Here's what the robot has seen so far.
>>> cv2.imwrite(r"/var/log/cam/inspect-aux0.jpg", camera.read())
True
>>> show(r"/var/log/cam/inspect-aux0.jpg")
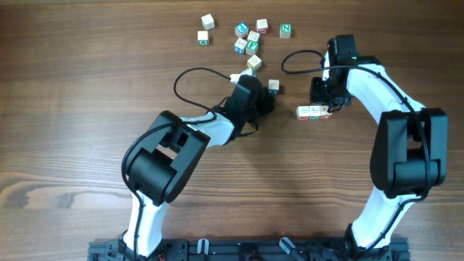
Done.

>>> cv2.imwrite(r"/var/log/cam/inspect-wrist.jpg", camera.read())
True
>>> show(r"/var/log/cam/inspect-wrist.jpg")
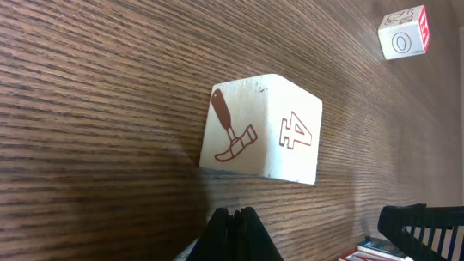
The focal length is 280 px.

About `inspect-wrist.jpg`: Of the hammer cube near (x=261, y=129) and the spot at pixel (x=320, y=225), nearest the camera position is the hammer cube near (x=261, y=129).
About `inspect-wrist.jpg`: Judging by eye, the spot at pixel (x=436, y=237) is 16.3 cm from the camera.
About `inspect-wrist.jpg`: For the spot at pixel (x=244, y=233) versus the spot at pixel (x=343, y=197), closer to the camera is the spot at pixel (x=244, y=233).
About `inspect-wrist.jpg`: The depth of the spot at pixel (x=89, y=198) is 7.4 cm.
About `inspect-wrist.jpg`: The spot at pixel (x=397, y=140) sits 26.3 cm from the camera.
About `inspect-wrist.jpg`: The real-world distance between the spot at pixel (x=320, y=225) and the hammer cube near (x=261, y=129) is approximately 10.5 cm.
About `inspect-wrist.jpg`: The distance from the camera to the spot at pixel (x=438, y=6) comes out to 43.2 cm.
